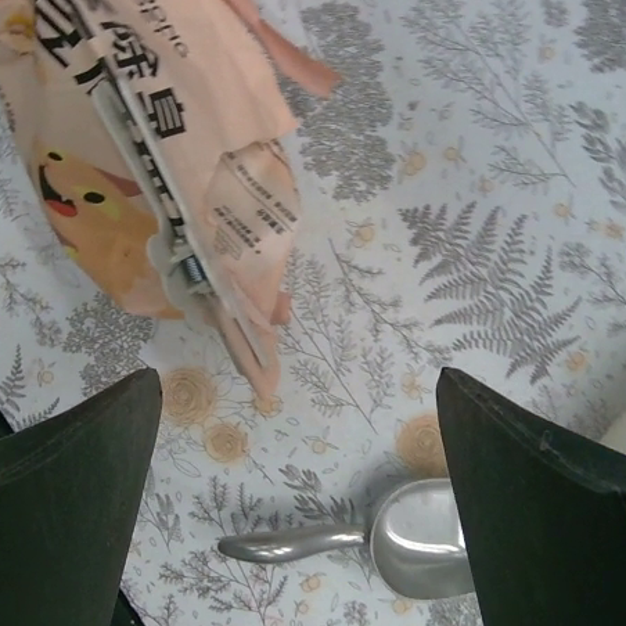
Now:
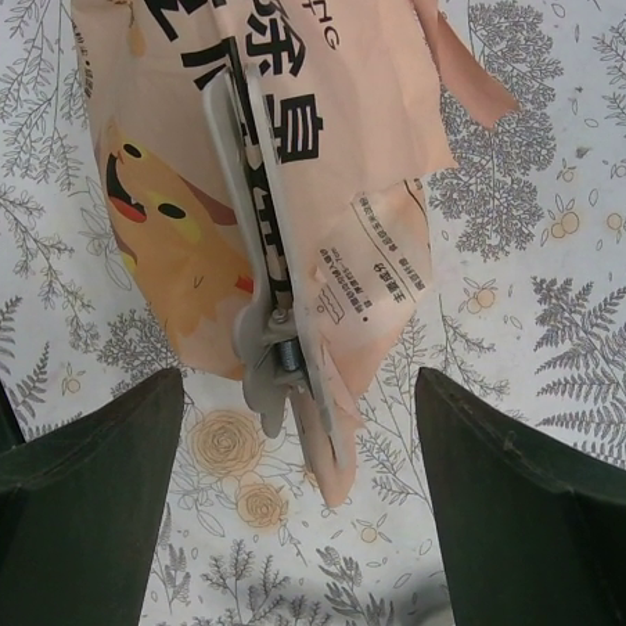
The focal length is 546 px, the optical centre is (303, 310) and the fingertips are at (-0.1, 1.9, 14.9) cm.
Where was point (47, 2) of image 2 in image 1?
out of view
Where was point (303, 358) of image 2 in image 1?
[202, 269]
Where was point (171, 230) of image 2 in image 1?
[97, 215]
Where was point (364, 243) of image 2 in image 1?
[247, 197]
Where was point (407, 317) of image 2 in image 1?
[289, 244]
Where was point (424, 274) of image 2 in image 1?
[295, 210]
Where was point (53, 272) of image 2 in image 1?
[11, 285]
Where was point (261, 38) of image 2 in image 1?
[124, 55]
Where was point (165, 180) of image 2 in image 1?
[84, 173]
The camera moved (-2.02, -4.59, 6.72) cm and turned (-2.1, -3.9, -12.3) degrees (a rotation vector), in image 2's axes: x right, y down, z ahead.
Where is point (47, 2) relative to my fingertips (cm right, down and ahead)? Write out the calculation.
Match in image 1: out of view, so can't triangulate
Depth ≈ 27.8 cm
Right of the camera ≈ -13.2 cm
Down from the camera ≈ -16.0 cm
Offset = (right, down, depth) - fingertips = (-13.2, -16.0, 27.8) - (-0.1, 1.9, 14.9) = (-13.1, -17.9, 12.9) cm
Between the fingers? no
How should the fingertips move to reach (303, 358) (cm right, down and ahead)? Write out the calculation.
Match in image 1: (202, 269)
Lens distortion: small
Corrected for the turn = (202, 269) rotated by (2.1, 3.9, 12.3) degrees = (252, 233)
Parallax in y = 233 - 358 = -125 px
Pixels from centre = 233 - 310 = -77 px
Depth = (focal length · move down - pixels from centre · move ahead) / parallax = (546 · (-4.59) - (-77) · 6.72) / (-125) = (-2506.14 - (-517.44)) / (-125) = -1988.7 / (-125) = 15.9 cm
Right of the camera = (x - centre x) · depth / focal length = (303 - 303) · 15.9 / 546 = 0.0 cm
Down from the camera = (y - centre y) · depth / focal length = (358 - 310) · 15.9 / 546 = 1.4 cm
Offset = (right, down, depth) - fingertips = (0.0, 1.4, 15.9) - (-0.1, 1.9, 14.9) = (0.1, -0.5, 1.0) cm
Between the fingers? maybe
